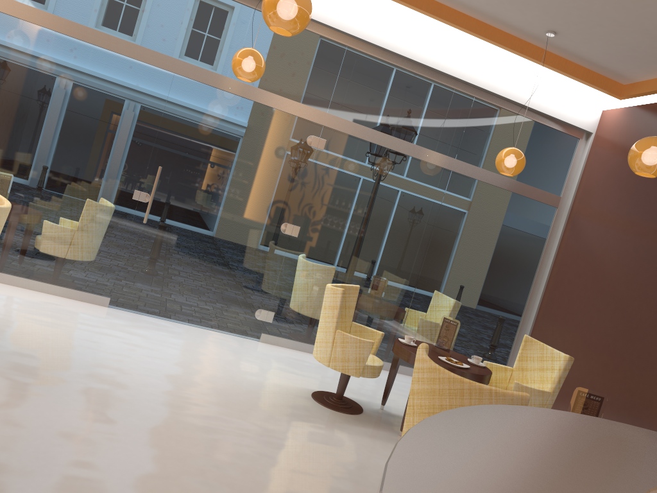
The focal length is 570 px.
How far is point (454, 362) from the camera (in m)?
4.738
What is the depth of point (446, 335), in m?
5.002
